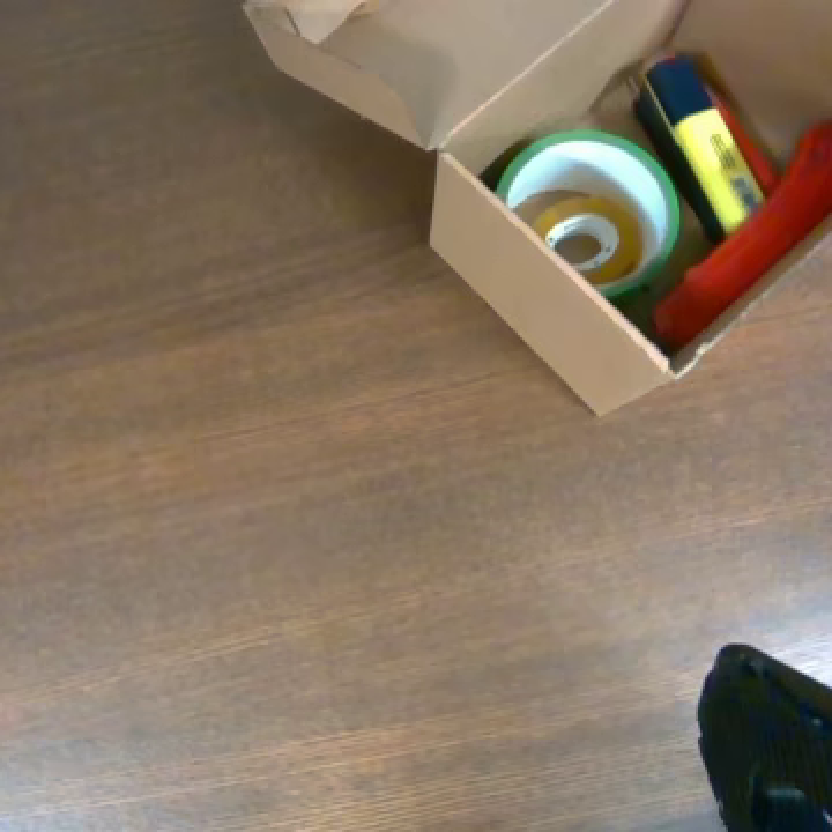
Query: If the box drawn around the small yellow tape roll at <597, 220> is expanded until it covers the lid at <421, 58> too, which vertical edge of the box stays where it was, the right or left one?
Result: right
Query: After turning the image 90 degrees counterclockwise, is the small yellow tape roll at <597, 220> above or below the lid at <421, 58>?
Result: above
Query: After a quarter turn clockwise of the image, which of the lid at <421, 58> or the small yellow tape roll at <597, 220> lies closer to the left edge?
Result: the small yellow tape roll
